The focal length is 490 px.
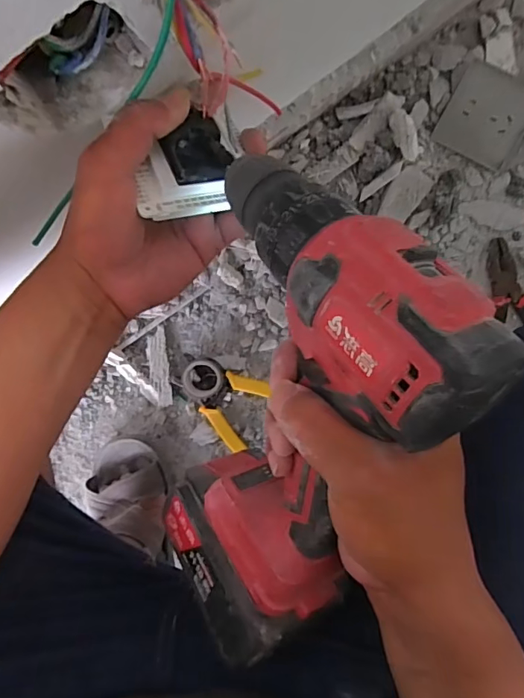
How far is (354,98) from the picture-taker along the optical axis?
0.521m

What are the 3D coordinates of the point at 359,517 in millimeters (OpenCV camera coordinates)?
(40, 68, 197)

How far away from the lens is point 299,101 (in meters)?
0.480

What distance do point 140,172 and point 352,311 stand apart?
0.169m

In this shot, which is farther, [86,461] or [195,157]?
[86,461]

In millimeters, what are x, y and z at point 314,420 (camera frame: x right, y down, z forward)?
(22, 30, 200)

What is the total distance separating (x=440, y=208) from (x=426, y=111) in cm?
10.2

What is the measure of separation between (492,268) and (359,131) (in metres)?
0.219

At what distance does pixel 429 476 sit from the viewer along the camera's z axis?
0.198 metres

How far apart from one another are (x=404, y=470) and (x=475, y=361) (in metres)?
0.061

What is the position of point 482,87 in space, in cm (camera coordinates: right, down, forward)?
(23.0, -27.2, 50.3)

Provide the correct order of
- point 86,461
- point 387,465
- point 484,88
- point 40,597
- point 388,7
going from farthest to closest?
point 86,461 → point 484,88 → point 388,7 → point 40,597 → point 387,465

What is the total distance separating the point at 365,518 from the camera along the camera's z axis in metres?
0.195

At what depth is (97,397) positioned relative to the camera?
0.641 m

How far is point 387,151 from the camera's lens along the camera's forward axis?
0.527 meters

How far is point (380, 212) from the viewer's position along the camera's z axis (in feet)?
1.789

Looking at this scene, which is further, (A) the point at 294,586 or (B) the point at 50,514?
(B) the point at 50,514

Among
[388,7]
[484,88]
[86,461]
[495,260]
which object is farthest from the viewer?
[86,461]

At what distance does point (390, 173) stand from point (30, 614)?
0.504 metres

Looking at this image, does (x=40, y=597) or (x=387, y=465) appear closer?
(x=387, y=465)

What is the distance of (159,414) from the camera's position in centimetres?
63.8

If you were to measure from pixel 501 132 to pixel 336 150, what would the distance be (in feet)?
0.576

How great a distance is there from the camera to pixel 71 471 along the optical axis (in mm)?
673
